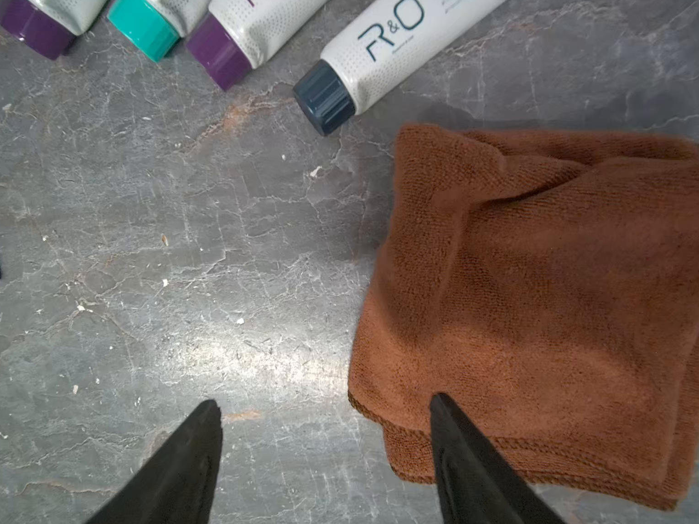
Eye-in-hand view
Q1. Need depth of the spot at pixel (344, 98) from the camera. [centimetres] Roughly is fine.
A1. 14 centimetres.

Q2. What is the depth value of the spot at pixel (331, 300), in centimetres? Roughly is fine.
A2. 18 centimetres.

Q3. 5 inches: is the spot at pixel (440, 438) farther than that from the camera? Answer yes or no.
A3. No.

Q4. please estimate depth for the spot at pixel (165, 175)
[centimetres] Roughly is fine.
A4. 17 centimetres.

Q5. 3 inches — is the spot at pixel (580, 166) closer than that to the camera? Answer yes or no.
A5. No.

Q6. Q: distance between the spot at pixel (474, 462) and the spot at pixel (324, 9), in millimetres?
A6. 191 millimetres.

